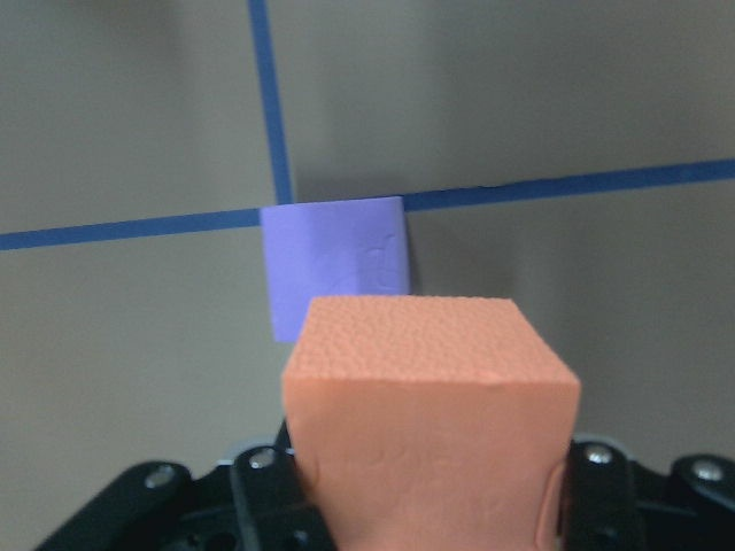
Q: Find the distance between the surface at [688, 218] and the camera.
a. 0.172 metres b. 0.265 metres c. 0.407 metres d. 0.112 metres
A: b
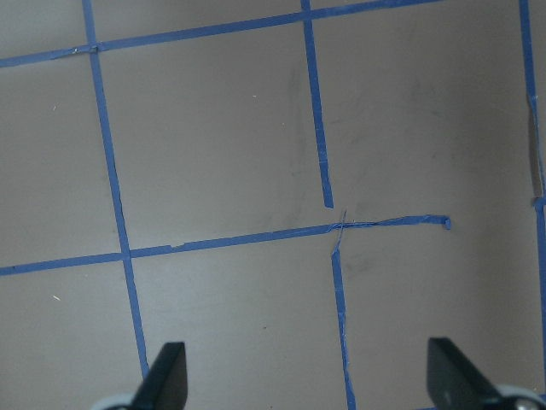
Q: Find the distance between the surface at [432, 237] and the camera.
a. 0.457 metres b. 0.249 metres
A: a
